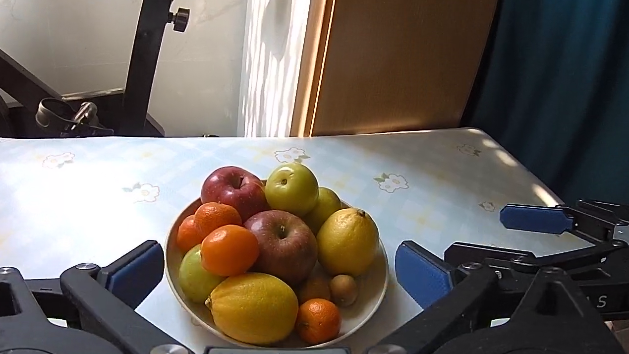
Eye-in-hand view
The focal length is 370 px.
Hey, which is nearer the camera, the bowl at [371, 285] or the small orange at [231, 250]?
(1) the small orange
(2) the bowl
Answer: (1)
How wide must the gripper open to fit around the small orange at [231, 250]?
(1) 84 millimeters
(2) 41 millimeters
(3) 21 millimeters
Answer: (2)
